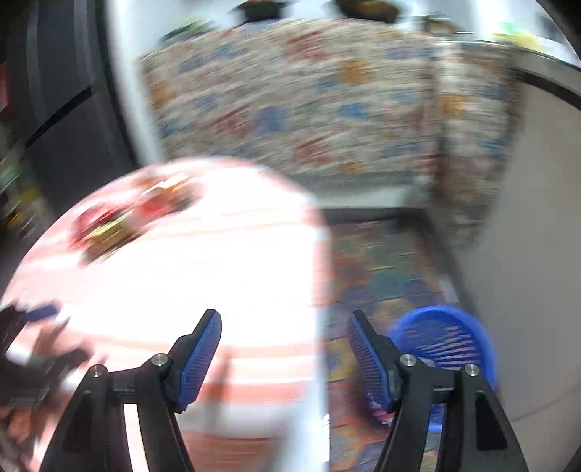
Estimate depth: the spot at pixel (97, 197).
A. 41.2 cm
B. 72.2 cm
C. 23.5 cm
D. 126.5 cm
A
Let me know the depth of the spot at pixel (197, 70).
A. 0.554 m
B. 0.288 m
A
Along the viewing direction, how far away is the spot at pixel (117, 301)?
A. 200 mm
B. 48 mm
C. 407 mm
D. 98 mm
A
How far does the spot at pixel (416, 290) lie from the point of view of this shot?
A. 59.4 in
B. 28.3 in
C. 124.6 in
B
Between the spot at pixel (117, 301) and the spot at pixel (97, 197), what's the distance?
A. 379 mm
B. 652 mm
A
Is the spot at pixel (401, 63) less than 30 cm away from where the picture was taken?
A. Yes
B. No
B
